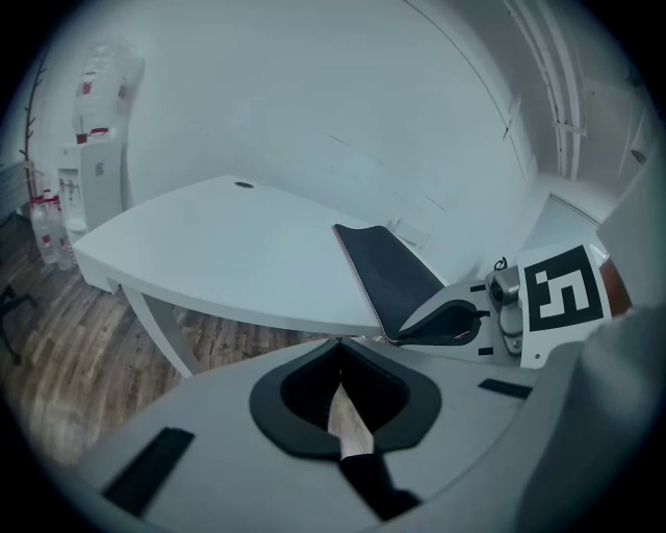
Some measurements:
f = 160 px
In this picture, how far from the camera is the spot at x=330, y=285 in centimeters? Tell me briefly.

From the lens, the spot at x=330, y=285 is about 23.5cm away.

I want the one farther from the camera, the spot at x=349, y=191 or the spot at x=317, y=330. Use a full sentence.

Looking at the spot at x=349, y=191 and the spot at x=317, y=330, the one further back is the spot at x=349, y=191.

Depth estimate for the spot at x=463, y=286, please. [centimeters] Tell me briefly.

The spot at x=463, y=286 sits 14.0cm from the camera.

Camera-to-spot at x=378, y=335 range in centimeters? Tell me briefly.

The depth at the spot at x=378, y=335 is 21.4cm.

